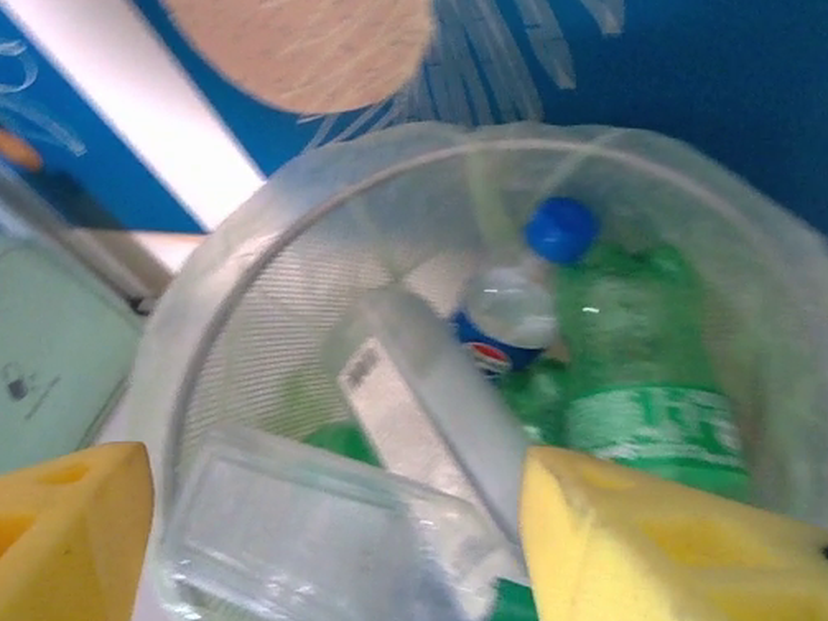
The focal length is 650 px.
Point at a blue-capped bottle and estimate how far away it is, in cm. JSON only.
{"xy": [506, 310], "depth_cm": 33.2}
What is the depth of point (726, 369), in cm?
25.2
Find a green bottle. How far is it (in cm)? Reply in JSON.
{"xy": [649, 409], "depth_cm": 24.4}
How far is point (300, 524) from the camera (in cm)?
22.0
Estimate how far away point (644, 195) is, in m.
0.28
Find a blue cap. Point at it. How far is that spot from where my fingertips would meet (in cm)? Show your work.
Where the fingertips would meet: at (338, 475), depth ≈ 9.4 cm
Blue cap: at (560, 231), depth ≈ 30.3 cm
Forward = object depth − fingertip depth = 30.3 − 9.4 = 20.9 cm
Right of the fingertips ≈ 10.7 cm
Down from the fingertips ≈ -3.9 cm
Total distance = √(forward² + right² + down²) = √(20.9² + 10.7² + (-3.9)²) = 23.8 cm
